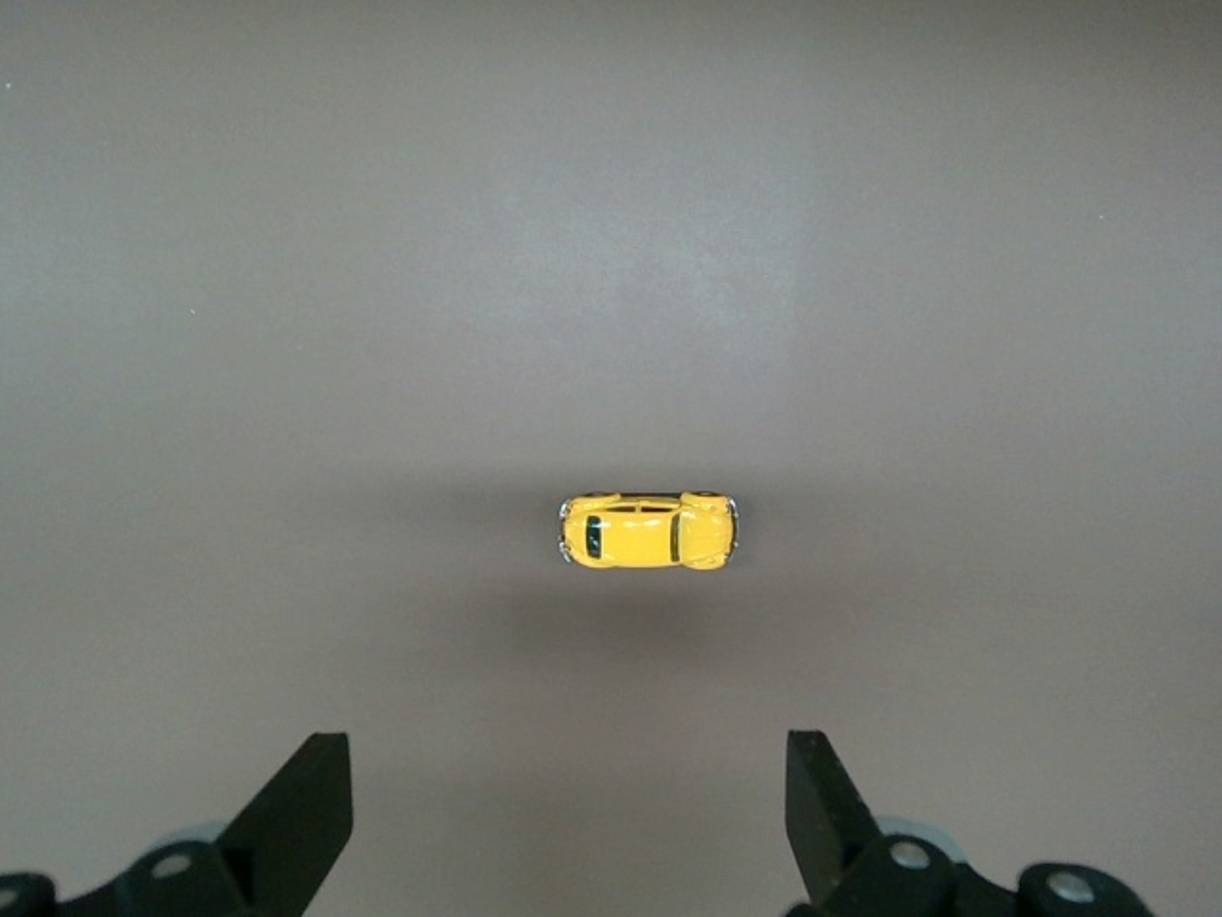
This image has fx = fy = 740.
Edge to edge, the yellow beetle car spans 4.2cm.
The span of the yellow beetle car along its longest direction is 10.3cm.
